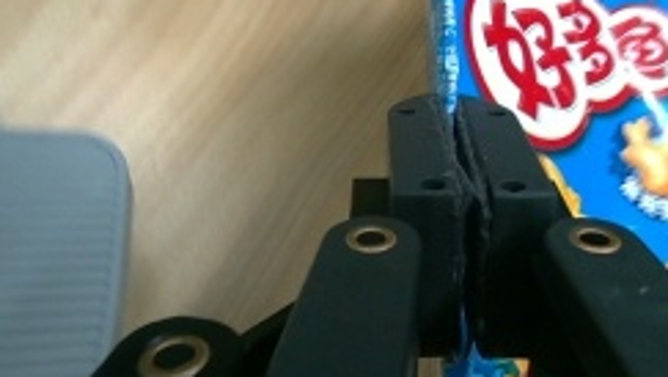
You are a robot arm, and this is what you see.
Pixel (x=251, y=103) vs pixel (x=468, y=202), which is nearer the lens?
[1] pixel (x=468, y=202) [2] pixel (x=251, y=103)
[1]
Tell me if pixel (x=147, y=356) is nearer to the camera than 10 centimeters.
[1] Yes [2] No
[1]
How far is pixel (x=259, y=158) from where the picture was taken?
[1] 91.6 centimeters [2] 41.8 centimeters [3] 19.1 centimeters
[3]
Find the depth of pixel (x=276, y=304).
[1] 31.6 centimeters [2] 9.0 centimeters [3] 16.8 centimeters [4] 4.8 centimeters
[3]
Pixel (x=218, y=207) to pixel (x=276, y=304), how far?
[1] 9.9 centimeters [2] 2.0 centimeters [3] 3.4 centimeters [4] 5.8 centimeters
[3]
How far away from the viewer does pixel (x=180, y=133) sit?
[1] 11.5 centimeters [2] 19.0 centimeters
[2]
